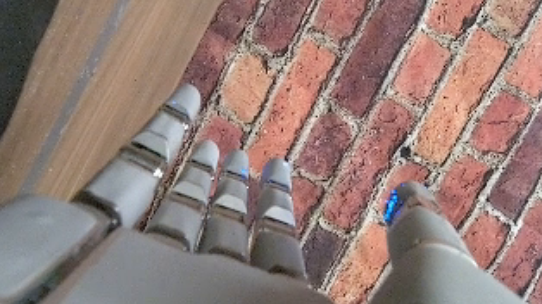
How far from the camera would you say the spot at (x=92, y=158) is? It's about 35.0 centimetres away.
